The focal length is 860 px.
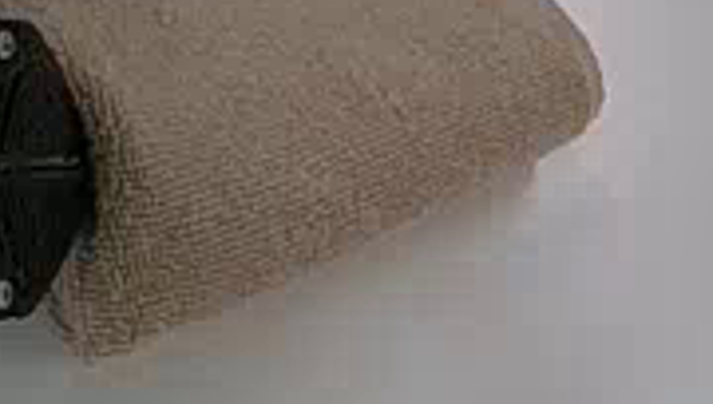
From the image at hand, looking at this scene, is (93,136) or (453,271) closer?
(93,136)

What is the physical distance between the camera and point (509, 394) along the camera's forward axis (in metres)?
0.252

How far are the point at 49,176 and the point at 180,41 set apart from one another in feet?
0.193

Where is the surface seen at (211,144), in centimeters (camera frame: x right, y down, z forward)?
(-3.5, -1.4, 21.2)

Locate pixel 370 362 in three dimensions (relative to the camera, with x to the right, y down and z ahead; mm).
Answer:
(4, 44, 242)

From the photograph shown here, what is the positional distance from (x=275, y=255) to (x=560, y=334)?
100 millimetres

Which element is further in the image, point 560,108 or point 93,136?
point 560,108

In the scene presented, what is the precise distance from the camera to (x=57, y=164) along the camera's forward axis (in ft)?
0.633

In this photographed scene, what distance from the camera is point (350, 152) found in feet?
0.750

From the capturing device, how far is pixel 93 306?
20.6 centimetres

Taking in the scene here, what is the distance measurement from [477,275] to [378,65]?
2.85 inches

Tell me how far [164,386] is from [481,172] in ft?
0.354

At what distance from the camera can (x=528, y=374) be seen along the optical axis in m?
0.257

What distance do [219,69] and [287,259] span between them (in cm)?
5.4

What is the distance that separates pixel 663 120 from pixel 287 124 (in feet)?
0.564

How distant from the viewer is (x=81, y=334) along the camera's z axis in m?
0.208

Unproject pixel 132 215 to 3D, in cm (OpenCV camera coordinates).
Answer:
(-5.1, 0.3, 19.9)

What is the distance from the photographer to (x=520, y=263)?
0.275 m

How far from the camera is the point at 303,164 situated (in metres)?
0.221

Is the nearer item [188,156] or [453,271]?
[188,156]

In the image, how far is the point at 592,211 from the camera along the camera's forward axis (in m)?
0.295
